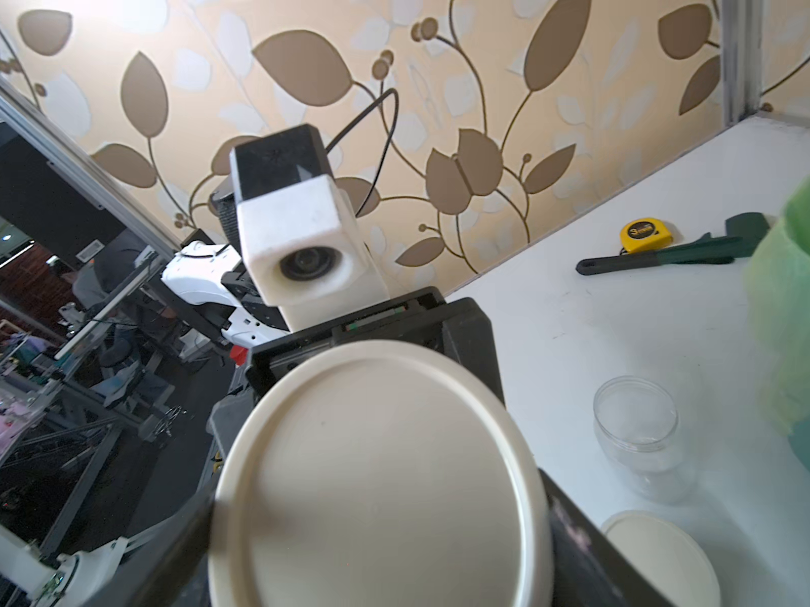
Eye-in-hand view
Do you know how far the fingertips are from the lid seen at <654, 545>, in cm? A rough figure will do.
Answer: 33 cm
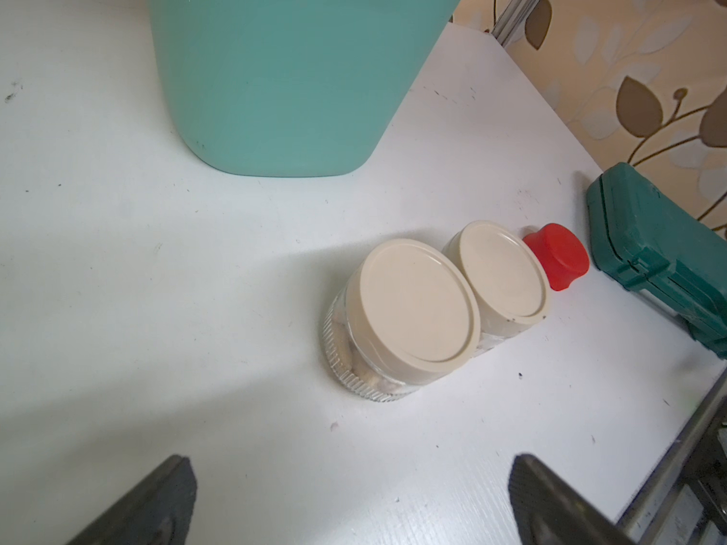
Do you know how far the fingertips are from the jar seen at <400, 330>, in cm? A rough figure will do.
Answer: 8 cm
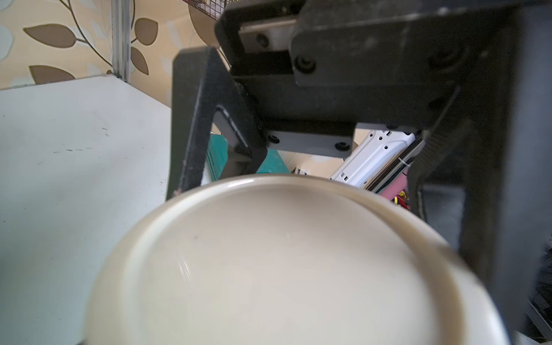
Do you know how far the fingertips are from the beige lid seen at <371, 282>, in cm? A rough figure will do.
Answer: 5 cm
